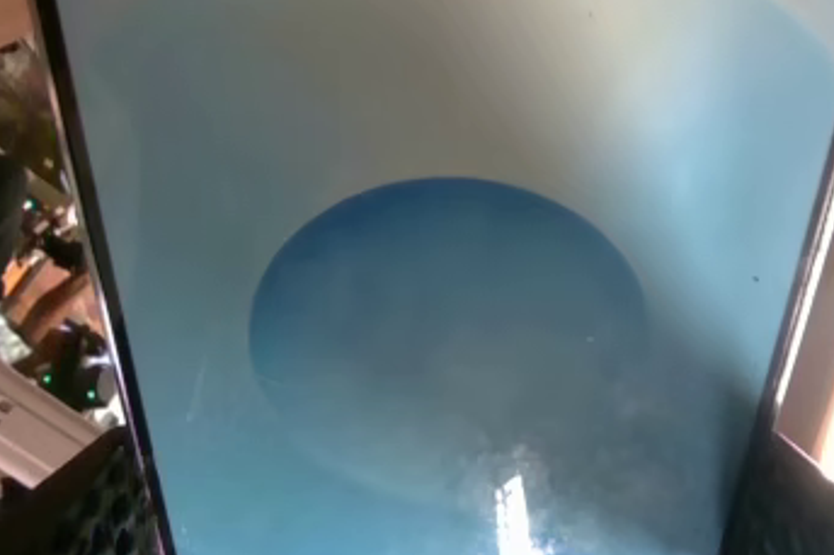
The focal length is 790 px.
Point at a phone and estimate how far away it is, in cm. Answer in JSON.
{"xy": [464, 100], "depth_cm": 6.8}
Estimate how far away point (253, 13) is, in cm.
6.6
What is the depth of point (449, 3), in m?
0.065
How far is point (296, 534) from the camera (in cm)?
9.1
